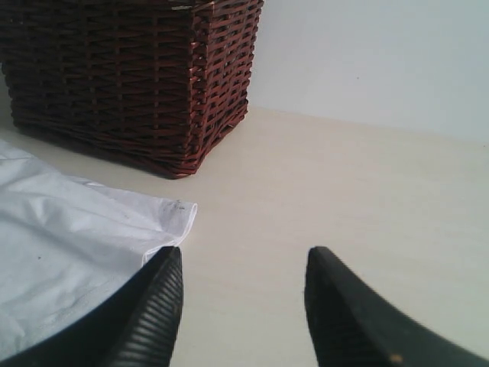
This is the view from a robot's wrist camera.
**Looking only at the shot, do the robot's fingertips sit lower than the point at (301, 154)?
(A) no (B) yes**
B

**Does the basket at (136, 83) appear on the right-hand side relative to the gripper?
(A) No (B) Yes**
A

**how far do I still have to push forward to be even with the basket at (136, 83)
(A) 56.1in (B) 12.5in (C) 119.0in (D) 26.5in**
B

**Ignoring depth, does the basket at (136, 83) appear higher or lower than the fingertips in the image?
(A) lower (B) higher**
B

